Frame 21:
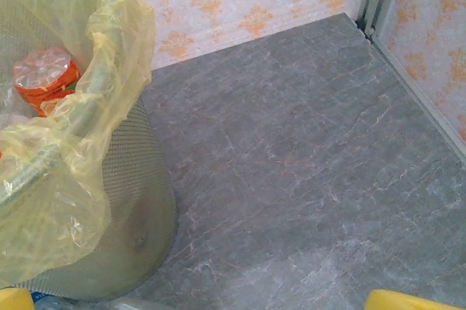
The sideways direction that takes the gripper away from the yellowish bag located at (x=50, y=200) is right.
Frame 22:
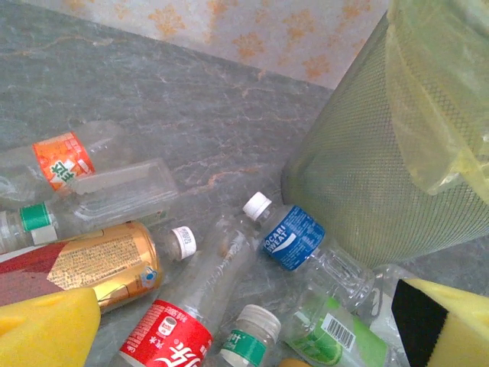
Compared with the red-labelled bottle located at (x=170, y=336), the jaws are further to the right in the image.
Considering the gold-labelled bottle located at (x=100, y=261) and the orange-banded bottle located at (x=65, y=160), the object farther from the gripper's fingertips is the orange-banded bottle.
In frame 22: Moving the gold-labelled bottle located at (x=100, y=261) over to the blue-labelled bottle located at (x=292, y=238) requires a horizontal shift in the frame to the right.
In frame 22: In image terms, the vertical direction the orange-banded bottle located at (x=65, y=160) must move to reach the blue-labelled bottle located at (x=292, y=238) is down.
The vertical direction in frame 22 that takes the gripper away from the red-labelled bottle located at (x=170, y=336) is up.
